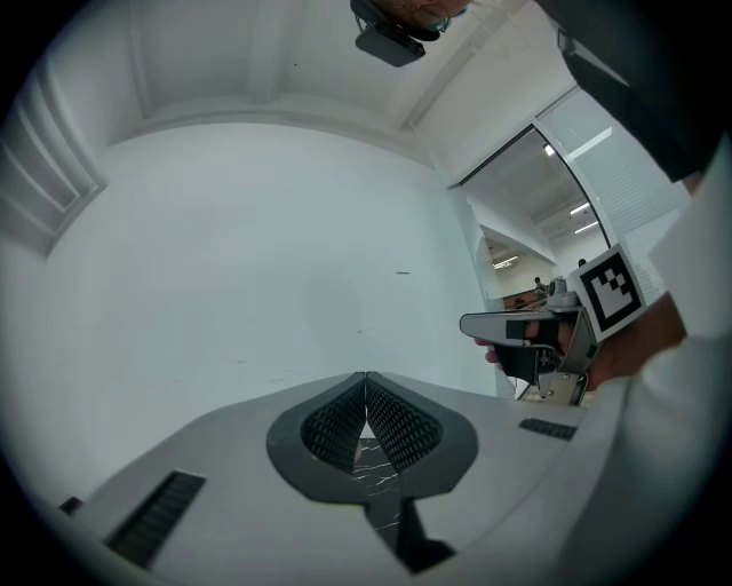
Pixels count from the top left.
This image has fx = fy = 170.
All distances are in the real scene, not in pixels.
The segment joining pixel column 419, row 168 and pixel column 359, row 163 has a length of 25 inches.
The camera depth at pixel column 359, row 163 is 38 inches.
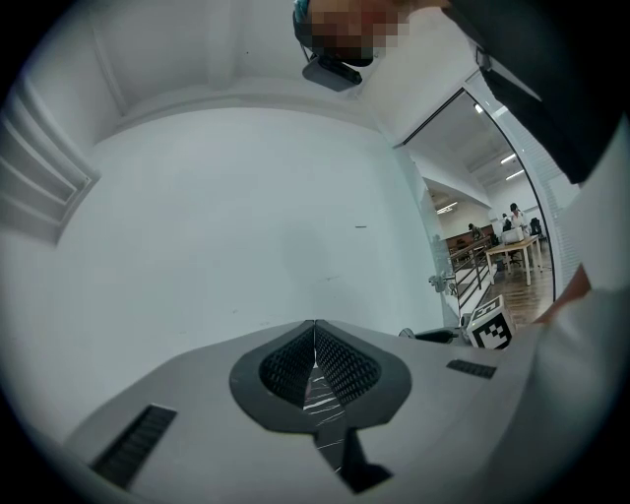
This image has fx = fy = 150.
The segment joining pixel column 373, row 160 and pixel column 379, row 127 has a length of 28 inches.
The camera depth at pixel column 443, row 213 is 176 inches.
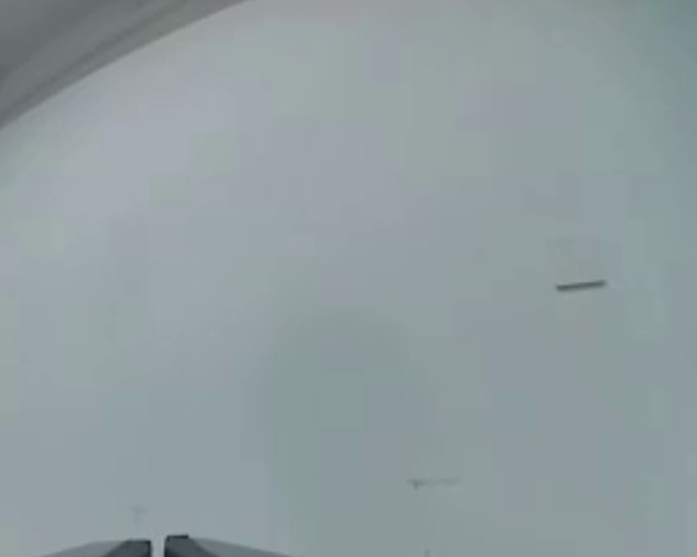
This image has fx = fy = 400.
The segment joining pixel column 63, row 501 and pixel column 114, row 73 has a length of 51 inches.
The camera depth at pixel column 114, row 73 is 44 inches.
